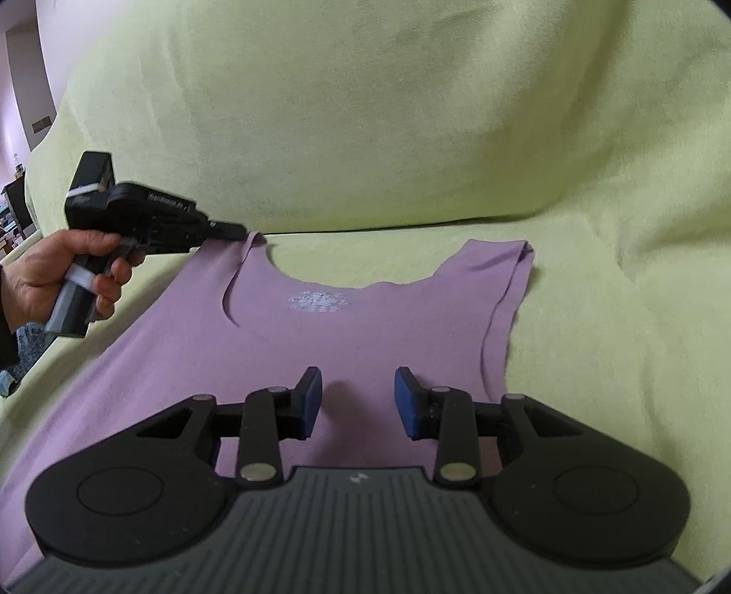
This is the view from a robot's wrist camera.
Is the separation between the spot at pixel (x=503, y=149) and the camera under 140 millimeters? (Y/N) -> N
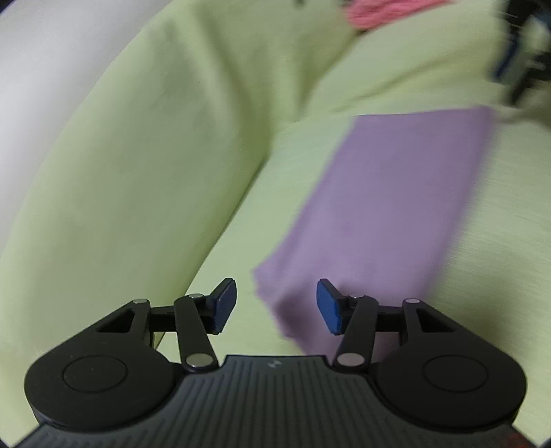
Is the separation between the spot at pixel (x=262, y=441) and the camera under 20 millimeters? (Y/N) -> N
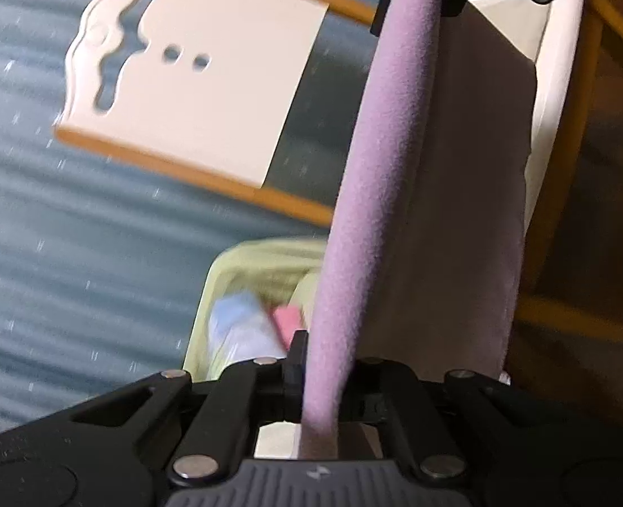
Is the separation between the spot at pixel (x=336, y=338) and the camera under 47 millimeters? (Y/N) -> N
